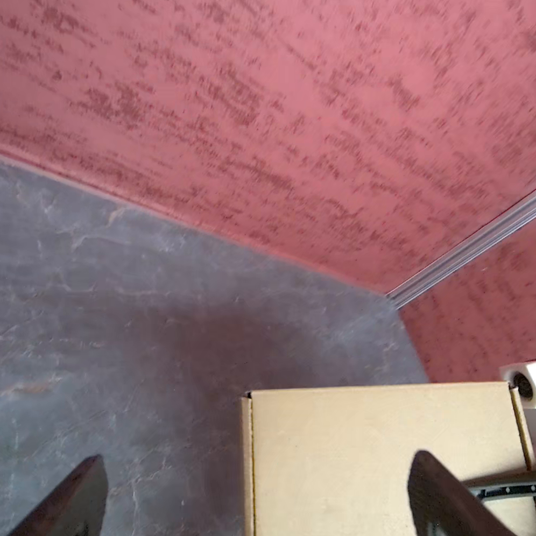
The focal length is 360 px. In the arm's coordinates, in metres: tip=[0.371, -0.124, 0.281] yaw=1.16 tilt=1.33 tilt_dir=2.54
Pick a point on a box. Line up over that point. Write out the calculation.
Box: at (331, 444)
Going straight down, the gripper lands: below the picture
Error right in the picture ~ 0.126 m
Error up in the picture ~ 0.061 m
Picture right, in the arm's axes = (cos(yaw), sin(yaw)) = (cos(1.16), sin(1.16)) = (0.399, 0.917)
Picture up, in the arm's axes = (-sin(yaw), cos(yaw)) = (-0.917, 0.399)
Move = error right * picture right + error up * picture up = 0.126 * (0.399, 0.917) + 0.061 * (-0.917, 0.399) = (-0.006, 0.140) m
Goal = tip + move = (0.371, -0.124) + (-0.006, 0.140) = (0.365, 0.016) m
Distance to move = sqrt((-0.006)**2 + 0.140**2) = 0.140 m
Already lined up (within 0.02 m)? 0.140 >= 0.02, so no
